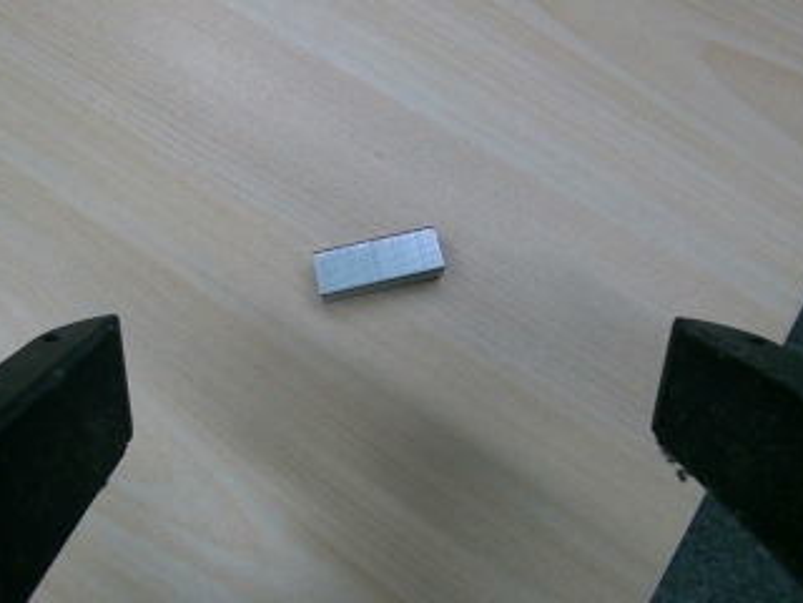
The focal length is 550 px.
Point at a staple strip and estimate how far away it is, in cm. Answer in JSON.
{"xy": [380, 262], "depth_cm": 14.5}
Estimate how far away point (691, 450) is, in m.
0.085
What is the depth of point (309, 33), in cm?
17.2
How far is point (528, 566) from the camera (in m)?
0.137
